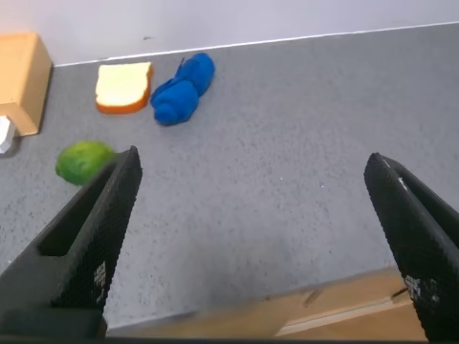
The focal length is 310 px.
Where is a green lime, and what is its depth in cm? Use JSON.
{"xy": [85, 156], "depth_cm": 45.9}
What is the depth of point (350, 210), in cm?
47.2
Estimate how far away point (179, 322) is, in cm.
39.2
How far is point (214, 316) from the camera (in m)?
0.40
